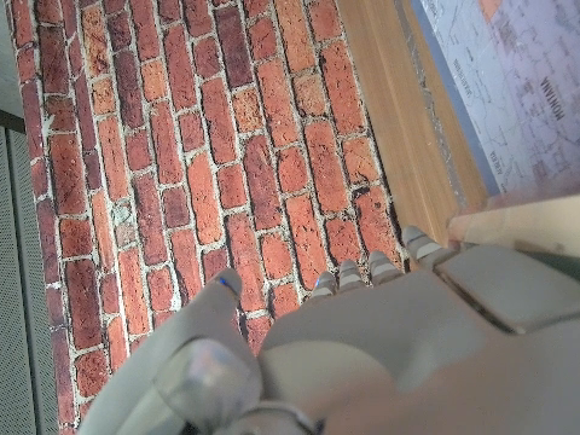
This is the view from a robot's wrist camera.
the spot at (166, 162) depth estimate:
62.7 cm.
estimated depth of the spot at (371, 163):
52.9 cm.
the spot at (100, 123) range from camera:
67.9 cm.
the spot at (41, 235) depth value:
66.3 cm.
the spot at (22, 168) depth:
134.0 cm.
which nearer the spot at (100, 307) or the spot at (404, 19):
The spot at (404, 19).
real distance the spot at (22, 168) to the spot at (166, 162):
120.3 cm.
